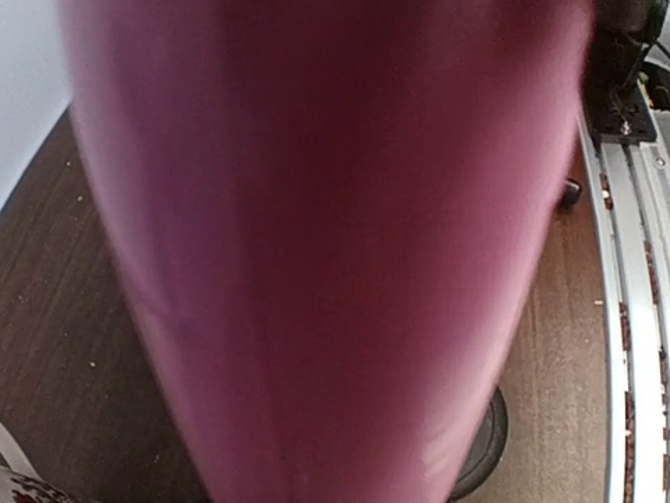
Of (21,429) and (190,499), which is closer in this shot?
(190,499)

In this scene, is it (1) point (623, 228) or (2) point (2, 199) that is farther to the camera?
(2) point (2, 199)

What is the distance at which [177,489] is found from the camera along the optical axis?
29.8 cm

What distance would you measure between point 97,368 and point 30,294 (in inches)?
5.93

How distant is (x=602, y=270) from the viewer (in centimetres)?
32.4

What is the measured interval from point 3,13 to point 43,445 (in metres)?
0.606

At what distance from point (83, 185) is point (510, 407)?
20.25 inches

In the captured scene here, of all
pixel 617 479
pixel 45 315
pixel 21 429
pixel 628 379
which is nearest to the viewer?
pixel 617 479

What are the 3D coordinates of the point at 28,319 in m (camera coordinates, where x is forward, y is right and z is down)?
(0.416, -0.320, 0.070)

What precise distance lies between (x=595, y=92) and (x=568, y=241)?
182 mm

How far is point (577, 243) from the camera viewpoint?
342 millimetres

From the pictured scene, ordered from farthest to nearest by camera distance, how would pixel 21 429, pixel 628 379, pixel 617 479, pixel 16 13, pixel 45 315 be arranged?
pixel 16 13
pixel 45 315
pixel 21 429
pixel 628 379
pixel 617 479

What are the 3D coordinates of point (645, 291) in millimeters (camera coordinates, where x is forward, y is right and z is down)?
(306, 238, 30)

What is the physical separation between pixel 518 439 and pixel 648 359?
0.114m

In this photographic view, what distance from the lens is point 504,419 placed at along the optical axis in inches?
11.16

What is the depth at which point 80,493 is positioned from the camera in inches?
12.07

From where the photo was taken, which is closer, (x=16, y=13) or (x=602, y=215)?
(x=602, y=215)

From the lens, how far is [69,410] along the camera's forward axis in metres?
0.350

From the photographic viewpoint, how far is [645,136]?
1.226 ft

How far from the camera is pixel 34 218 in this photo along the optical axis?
0.506 meters

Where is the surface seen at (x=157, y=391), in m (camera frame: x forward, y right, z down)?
(0.345, -0.142, 0.112)

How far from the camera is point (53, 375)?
0.374 meters
